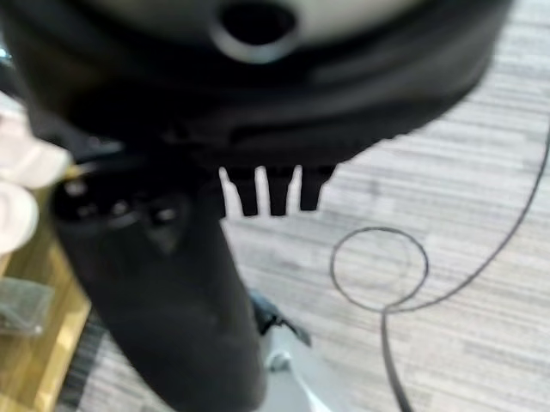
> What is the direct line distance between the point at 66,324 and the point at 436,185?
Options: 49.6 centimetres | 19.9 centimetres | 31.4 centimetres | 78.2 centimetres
78.2 centimetres
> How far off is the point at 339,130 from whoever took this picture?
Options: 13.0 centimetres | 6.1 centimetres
6.1 centimetres
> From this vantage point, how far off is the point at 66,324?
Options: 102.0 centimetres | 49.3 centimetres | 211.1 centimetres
49.3 centimetres
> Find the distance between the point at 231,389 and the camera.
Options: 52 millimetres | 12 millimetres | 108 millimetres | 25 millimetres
108 millimetres
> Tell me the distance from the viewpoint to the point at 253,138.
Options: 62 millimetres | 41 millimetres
62 millimetres
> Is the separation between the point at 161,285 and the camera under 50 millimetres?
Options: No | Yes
No
